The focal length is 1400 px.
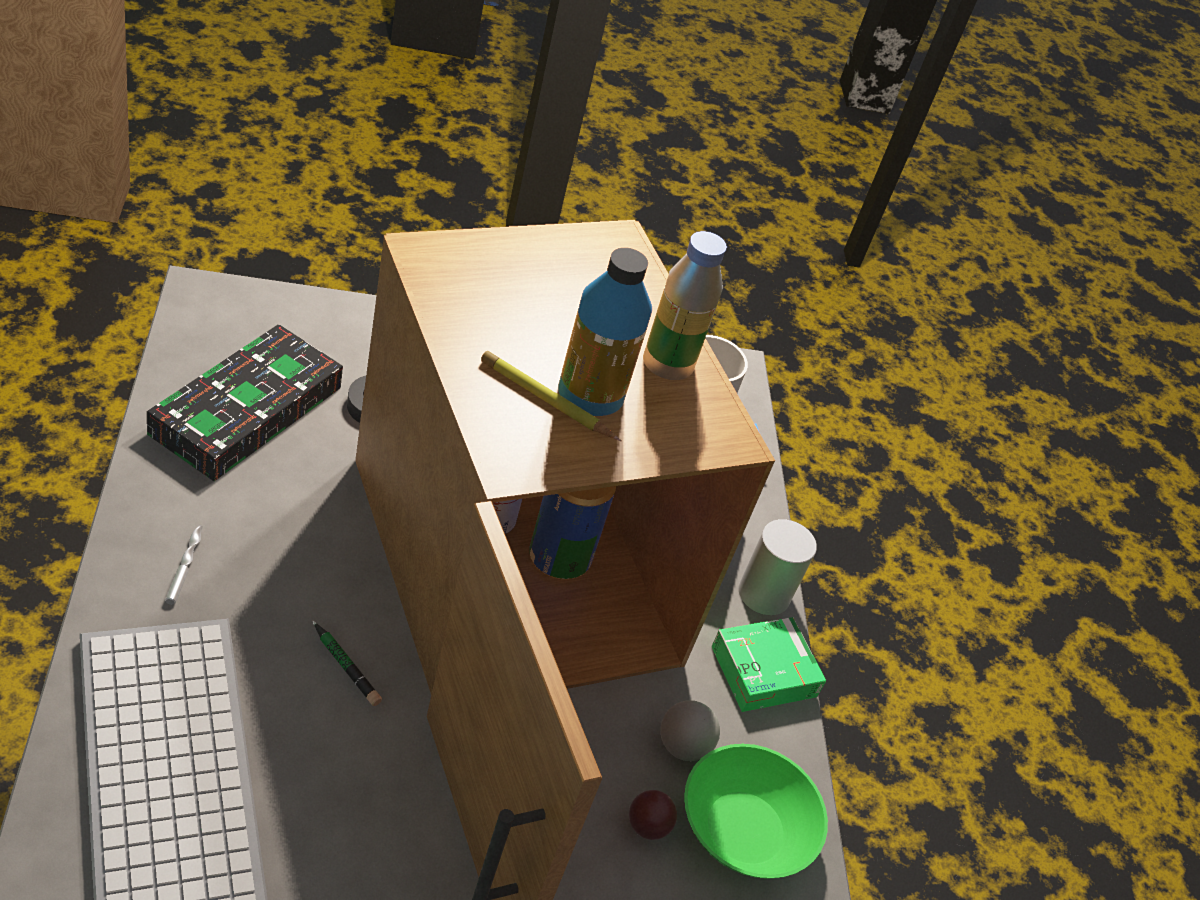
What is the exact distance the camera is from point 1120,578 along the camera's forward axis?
2789 millimetres

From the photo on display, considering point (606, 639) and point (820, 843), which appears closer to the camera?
point (820, 843)

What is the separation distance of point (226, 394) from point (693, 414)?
53.9cm

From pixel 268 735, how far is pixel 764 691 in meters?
0.47

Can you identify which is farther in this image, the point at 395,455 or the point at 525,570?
the point at 525,570

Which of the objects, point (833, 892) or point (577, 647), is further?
point (577, 647)

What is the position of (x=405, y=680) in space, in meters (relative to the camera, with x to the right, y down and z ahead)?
(-0.181, 0.215, 1.304)

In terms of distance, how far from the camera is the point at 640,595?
1427mm

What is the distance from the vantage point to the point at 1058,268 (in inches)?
138.49

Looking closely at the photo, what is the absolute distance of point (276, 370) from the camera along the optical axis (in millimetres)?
1496

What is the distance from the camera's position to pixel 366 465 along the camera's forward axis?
1434 millimetres

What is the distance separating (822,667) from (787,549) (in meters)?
1.13

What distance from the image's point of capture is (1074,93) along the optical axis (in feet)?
13.76

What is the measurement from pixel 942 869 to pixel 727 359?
1.07 metres

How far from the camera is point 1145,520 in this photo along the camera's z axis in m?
2.93

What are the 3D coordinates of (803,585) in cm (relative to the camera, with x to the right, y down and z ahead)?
(37.8, 25.2, 259.7)

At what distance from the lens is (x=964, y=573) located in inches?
106.57
